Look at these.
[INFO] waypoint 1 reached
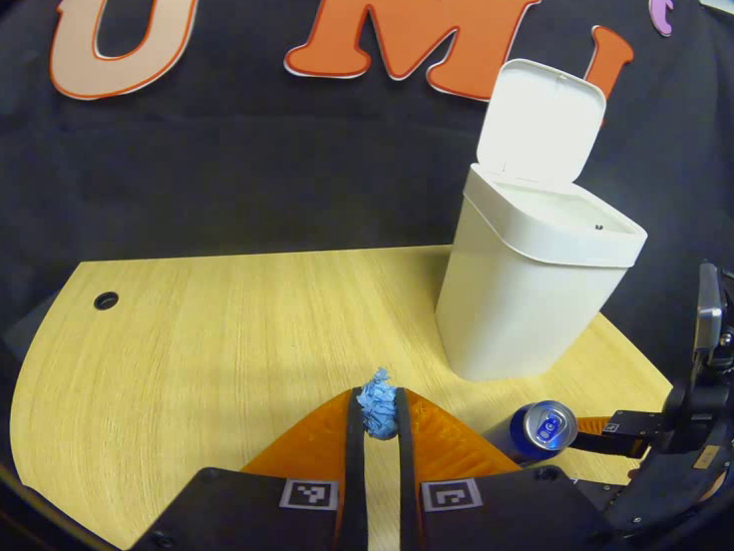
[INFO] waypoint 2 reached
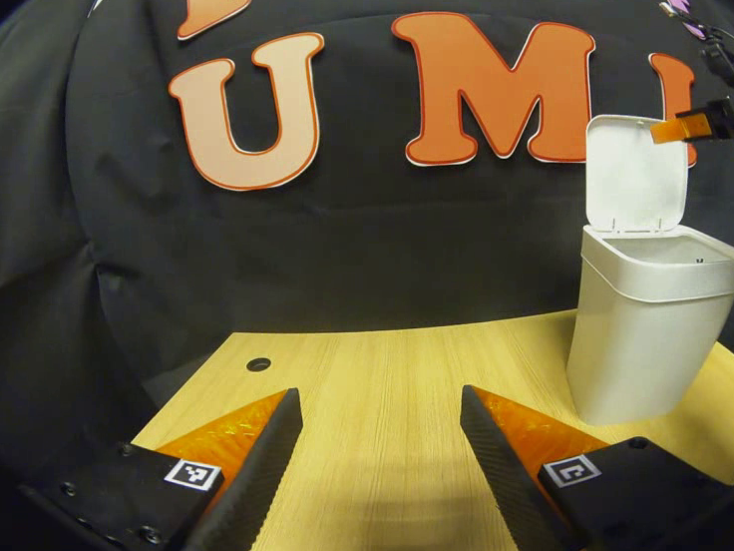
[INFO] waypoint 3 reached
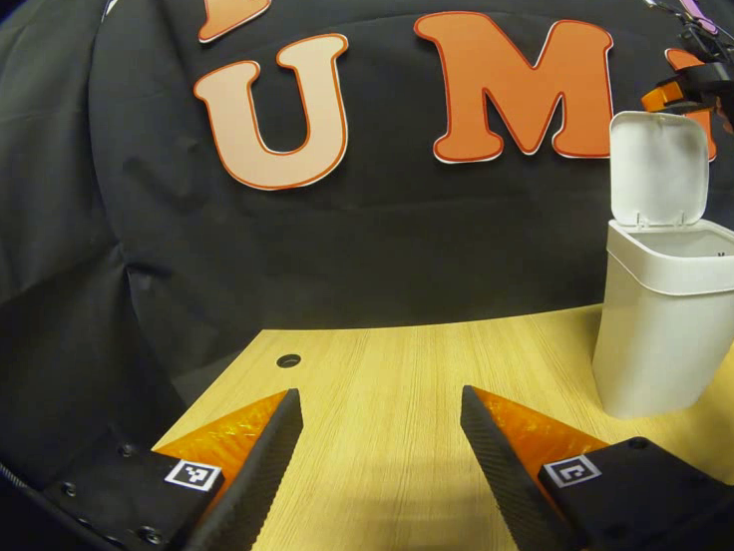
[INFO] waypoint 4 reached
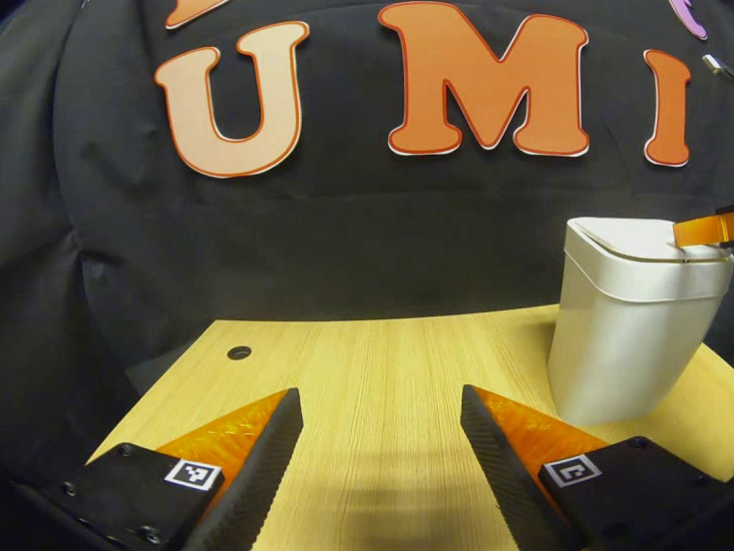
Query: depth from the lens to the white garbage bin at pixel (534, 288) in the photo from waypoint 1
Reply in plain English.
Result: It's about 301 mm away.
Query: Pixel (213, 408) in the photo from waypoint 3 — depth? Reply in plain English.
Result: That's 518 mm.
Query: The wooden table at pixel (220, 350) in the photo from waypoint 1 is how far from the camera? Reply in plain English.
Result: I'd say 422 mm.
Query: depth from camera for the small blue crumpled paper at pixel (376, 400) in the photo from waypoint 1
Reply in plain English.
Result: Approximately 127 mm.
